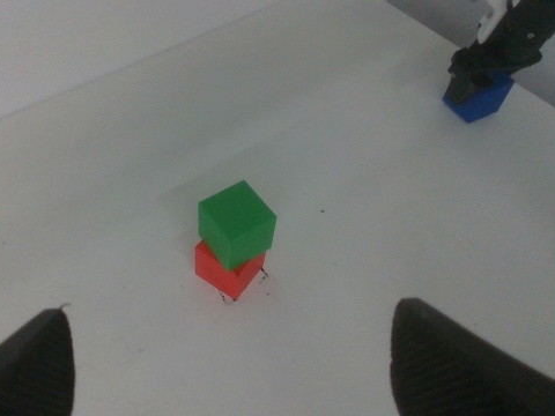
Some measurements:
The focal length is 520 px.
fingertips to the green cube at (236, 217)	0.333 m
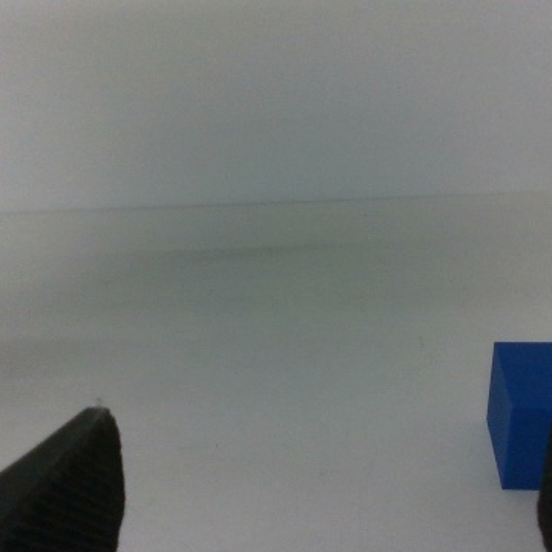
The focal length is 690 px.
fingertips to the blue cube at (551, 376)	0.238 m
